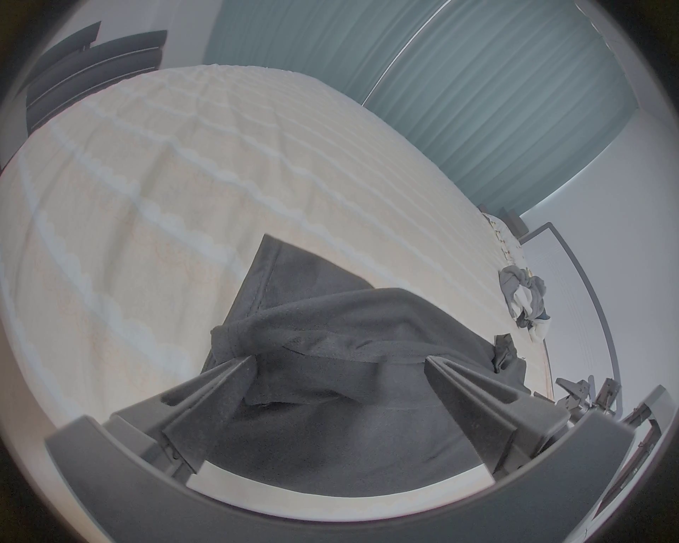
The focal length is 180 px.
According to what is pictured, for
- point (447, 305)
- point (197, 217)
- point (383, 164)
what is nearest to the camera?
point (197, 217)

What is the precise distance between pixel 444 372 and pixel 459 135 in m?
1.657

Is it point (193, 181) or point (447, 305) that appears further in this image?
point (447, 305)

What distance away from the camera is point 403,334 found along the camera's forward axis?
0.557 ft

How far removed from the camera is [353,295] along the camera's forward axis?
0.152 m

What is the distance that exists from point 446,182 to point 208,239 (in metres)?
1.046

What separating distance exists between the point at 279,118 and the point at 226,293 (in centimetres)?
33.4

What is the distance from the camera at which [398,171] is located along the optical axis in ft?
1.394

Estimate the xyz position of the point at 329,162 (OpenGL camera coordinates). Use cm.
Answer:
(-1.5, 17.3, -26.4)

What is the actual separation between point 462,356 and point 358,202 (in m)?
0.257

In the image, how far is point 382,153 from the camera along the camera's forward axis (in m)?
0.436

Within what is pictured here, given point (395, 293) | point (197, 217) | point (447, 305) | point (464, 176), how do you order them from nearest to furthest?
1. point (197, 217)
2. point (395, 293)
3. point (447, 305)
4. point (464, 176)

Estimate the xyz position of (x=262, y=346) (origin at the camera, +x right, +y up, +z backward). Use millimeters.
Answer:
(-45, -45, -100)

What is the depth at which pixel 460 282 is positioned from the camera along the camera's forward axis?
314 mm

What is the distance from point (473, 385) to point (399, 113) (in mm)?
1578

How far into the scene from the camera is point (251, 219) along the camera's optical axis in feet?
0.492

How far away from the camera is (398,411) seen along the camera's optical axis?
125 mm

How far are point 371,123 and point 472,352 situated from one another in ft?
2.763

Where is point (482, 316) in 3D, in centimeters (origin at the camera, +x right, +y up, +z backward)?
(29.8, -9.3, -31.3)

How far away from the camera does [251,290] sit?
0.124 metres

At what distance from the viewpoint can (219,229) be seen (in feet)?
0.425

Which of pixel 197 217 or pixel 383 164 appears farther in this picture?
pixel 383 164

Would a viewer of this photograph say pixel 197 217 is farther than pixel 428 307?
No
